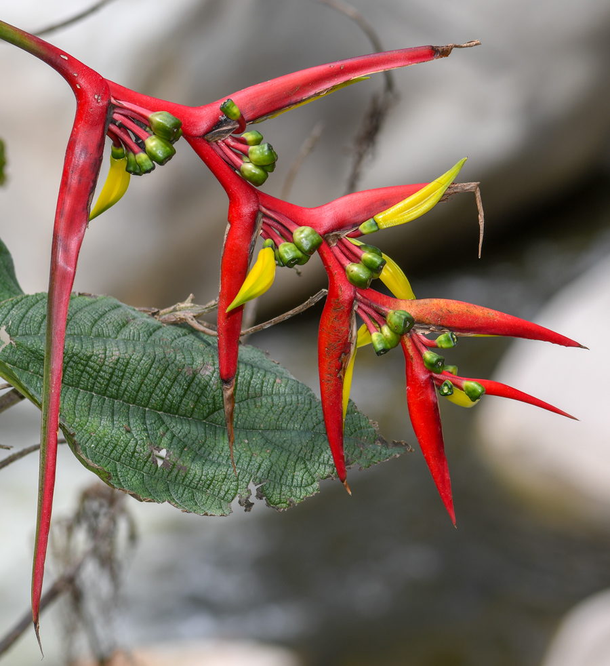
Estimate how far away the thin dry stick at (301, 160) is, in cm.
248.2
